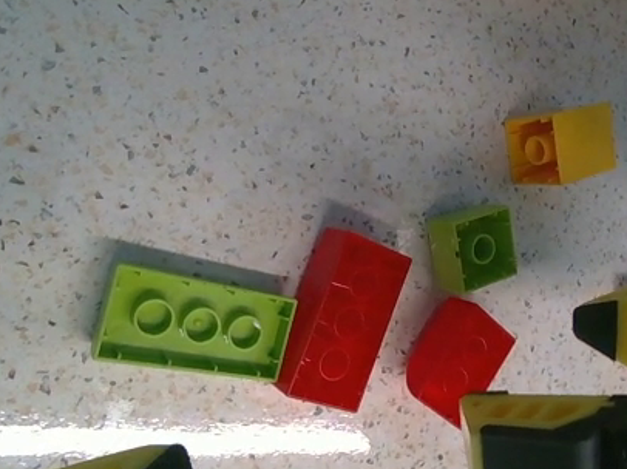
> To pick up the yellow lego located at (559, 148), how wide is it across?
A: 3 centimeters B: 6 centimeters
A
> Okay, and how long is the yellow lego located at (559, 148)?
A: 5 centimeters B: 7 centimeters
A
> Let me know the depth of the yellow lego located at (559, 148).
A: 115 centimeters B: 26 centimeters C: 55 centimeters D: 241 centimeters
B
